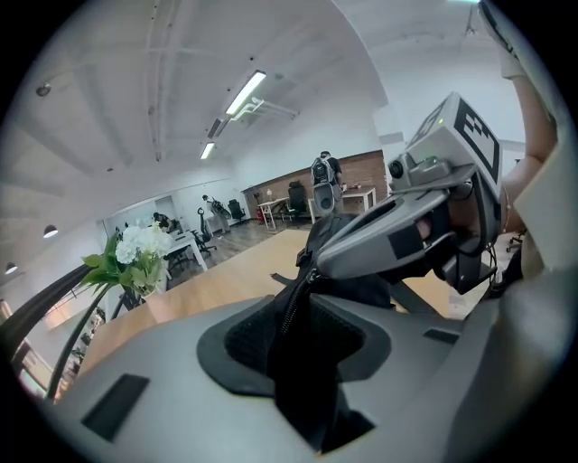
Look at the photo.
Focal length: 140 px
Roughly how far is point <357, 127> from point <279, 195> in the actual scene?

approx 2.7 m

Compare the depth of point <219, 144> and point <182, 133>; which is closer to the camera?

Pretty sure it's point <182, 133>.

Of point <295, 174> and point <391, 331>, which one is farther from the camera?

That's point <295, 174>.

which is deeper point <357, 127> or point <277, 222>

point <277, 222>

